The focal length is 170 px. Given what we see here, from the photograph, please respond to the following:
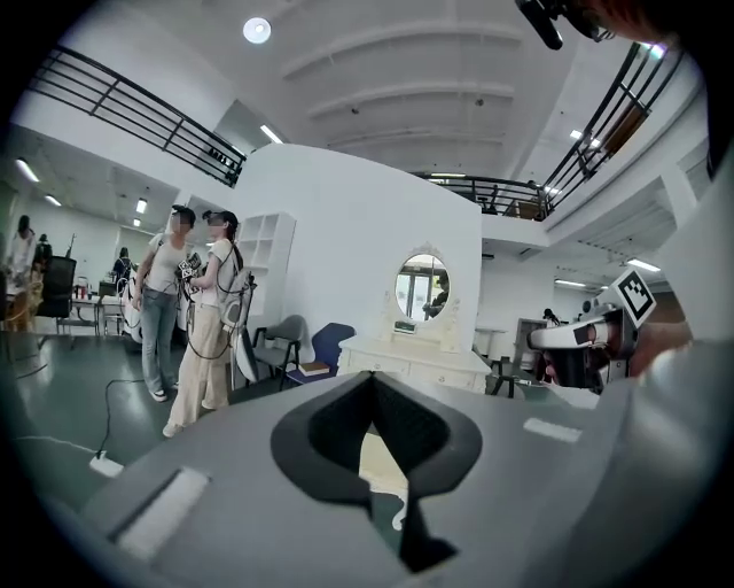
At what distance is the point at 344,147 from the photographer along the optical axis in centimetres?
423.3

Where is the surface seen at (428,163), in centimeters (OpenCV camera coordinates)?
(183.2, -390.1, 437.2)

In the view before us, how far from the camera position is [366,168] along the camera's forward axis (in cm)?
160.3

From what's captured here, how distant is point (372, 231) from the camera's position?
152.7 centimetres

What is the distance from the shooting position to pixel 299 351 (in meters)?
1.60

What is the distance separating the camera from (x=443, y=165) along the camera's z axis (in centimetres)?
426.2

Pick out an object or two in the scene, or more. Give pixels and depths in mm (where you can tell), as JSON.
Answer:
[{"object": "stool", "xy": [379, 459]}, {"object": "dressing table", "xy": [413, 358], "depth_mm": 970}]

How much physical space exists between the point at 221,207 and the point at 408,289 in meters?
3.25

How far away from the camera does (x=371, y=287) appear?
58.95 inches

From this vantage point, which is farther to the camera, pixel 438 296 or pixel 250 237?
pixel 250 237

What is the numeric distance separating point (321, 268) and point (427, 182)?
1310 millimetres

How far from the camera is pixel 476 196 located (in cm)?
267.5

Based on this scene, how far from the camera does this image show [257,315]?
4.984ft

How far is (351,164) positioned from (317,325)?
1774 millimetres

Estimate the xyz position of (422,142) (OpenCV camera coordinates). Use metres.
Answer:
(1.481, -4.043, 3.701)

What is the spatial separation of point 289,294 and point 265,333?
1.567ft

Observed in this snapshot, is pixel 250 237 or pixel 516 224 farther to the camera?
pixel 516 224

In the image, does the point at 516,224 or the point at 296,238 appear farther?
the point at 516,224
